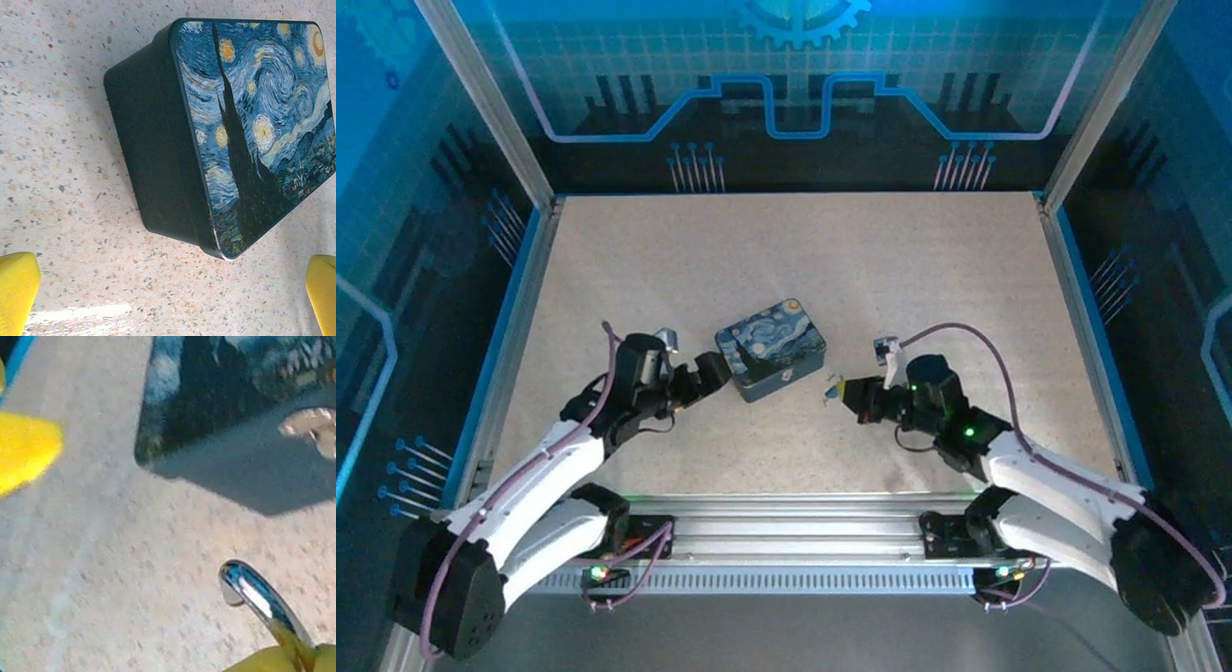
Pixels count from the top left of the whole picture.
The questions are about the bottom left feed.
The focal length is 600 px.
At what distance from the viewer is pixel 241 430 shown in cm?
20.7

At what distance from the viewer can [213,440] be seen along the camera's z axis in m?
0.218

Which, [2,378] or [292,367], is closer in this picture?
[292,367]

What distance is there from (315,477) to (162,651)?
135mm

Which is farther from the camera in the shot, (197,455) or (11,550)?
(11,550)

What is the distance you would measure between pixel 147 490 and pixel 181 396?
5.81 inches

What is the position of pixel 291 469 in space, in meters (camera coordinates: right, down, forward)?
(0.048, -0.013, 0.231)

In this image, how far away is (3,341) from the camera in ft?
2.442

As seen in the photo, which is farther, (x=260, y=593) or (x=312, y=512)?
(x=312, y=512)

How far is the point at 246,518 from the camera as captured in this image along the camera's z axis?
0.301 m

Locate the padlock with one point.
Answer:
(266, 611)

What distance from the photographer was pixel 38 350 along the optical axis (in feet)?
2.129

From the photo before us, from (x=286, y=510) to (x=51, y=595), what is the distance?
0.218m

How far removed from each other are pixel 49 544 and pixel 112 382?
131 mm

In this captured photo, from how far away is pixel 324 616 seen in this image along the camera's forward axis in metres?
0.243

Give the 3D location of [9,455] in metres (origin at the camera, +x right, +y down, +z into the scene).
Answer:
(-0.080, -0.026, 0.334)

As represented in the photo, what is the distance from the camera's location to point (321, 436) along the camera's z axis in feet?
0.660

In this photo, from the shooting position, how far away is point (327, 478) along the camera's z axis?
0.234 meters
